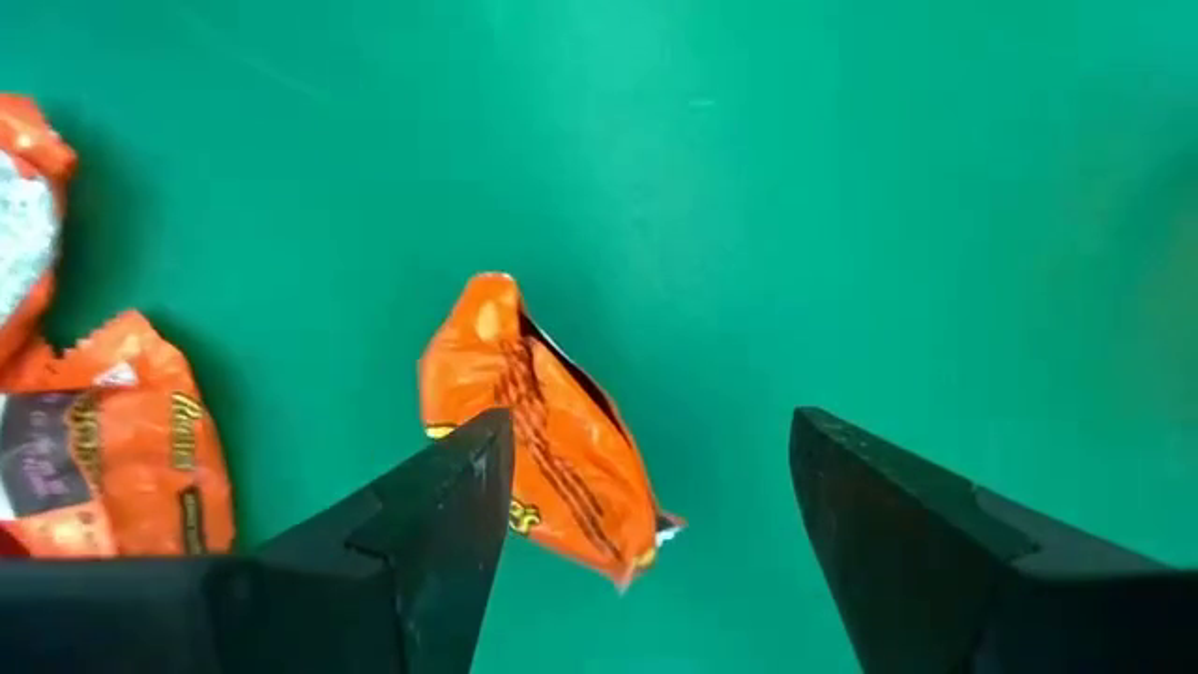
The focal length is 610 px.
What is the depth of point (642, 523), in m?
0.124
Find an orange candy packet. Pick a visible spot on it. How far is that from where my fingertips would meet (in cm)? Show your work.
Where the fingertips would meet: at (657, 439), depth ≈ 10.9 cm
Orange candy packet: at (493, 364), depth ≈ 12.9 cm
Forward = object depth - fingertip depth = 12.9 - 10.9 = 2.0 cm
Right of the fingertips ≈ -3.3 cm
Down from the fingertips ≈ -1.2 cm
Distance = √(forward² + right² + down²) = √(2.0² + (-3.3)² + (-1.2)²) = 4.0 cm
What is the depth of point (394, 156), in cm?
14.1
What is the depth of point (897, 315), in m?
0.154
